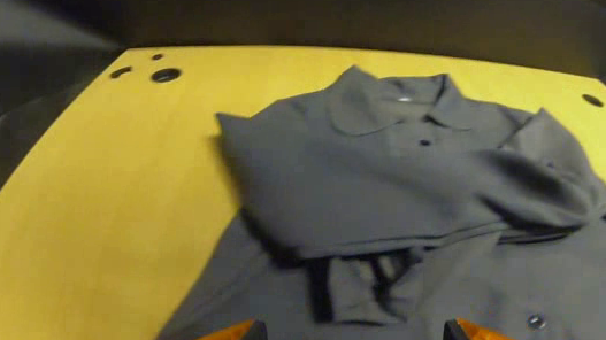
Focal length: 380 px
1. Q: distance between pixel column 534, row 245 and the grey polo shirt at column 417, row 226? Tell me briefly.
I'd say 5.2 in.
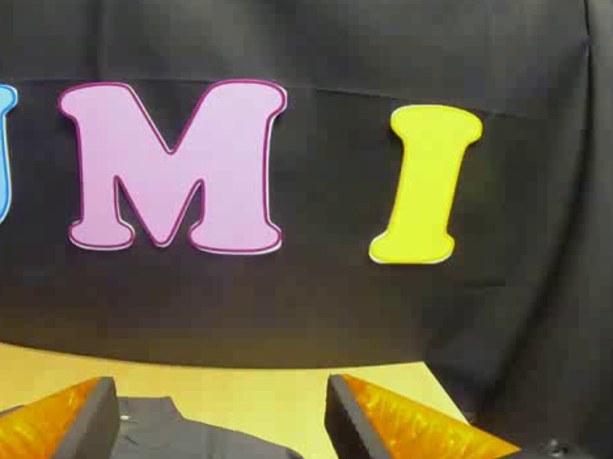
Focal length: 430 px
2. Q: distance between pixel column 334, row 117 and the tabletop at column 240, row 382? Tell me briefly.
I'd say 22.3 in.
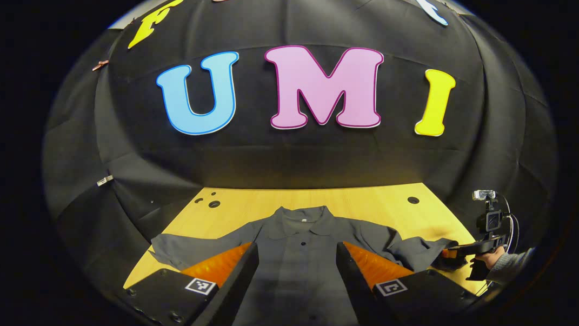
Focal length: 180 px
3. Q: distance between pixel column 391, row 255 and the light wooden tabletop at column 364, row 208? Tell me briefly.
I'd say 10.0 in.
